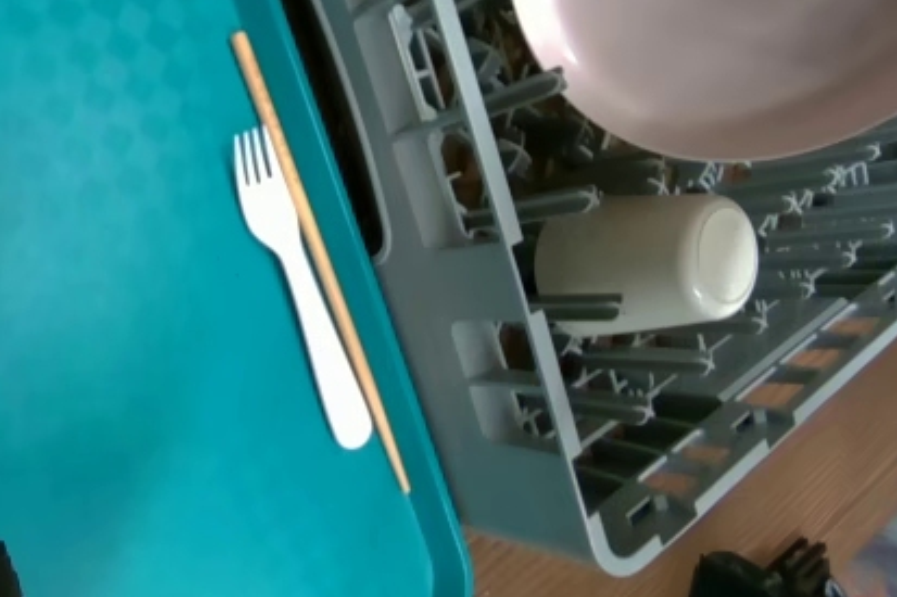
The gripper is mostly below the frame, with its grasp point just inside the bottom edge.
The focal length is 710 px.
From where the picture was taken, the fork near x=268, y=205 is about 12.8 inches away.
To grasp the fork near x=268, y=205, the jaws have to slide left.
